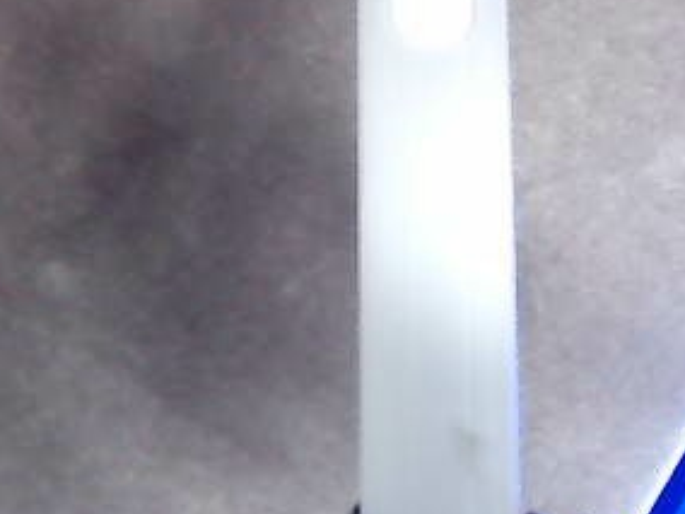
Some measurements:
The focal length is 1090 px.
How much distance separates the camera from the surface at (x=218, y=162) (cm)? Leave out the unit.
24.0
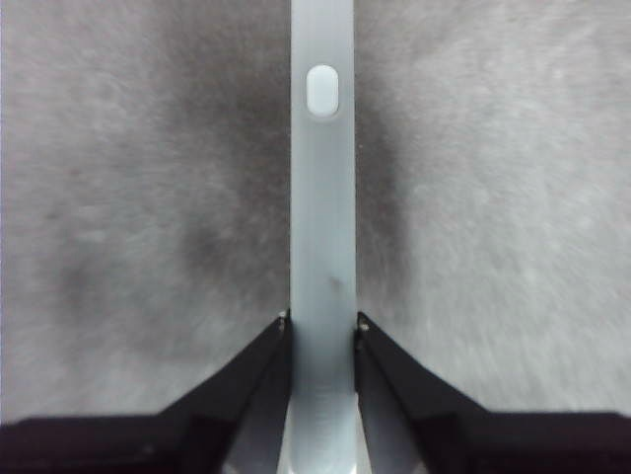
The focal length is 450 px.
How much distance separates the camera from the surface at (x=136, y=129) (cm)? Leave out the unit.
18.9
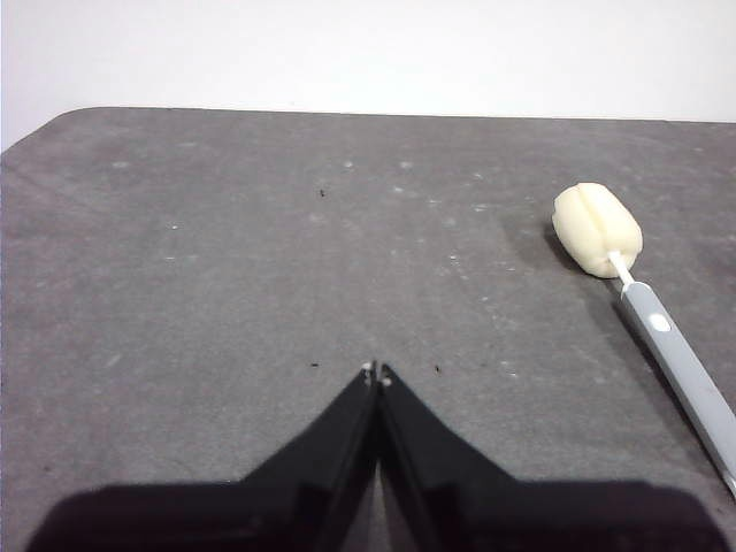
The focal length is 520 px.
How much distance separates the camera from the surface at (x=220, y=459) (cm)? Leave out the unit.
24.3
